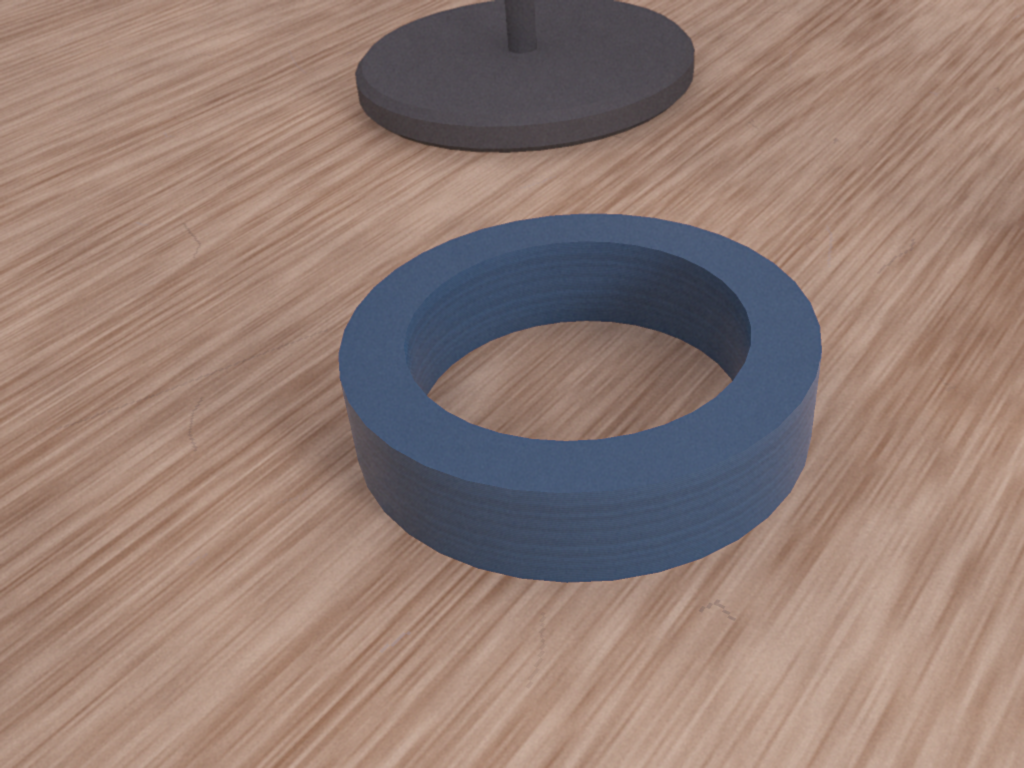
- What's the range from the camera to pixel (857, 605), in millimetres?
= 194
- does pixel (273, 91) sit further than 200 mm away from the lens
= yes
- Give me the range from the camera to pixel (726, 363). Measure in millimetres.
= 251
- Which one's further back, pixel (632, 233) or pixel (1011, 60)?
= pixel (1011, 60)
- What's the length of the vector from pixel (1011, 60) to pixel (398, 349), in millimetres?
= 288
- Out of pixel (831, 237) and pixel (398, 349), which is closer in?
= pixel (398, 349)
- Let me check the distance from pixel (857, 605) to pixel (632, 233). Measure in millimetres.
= 109
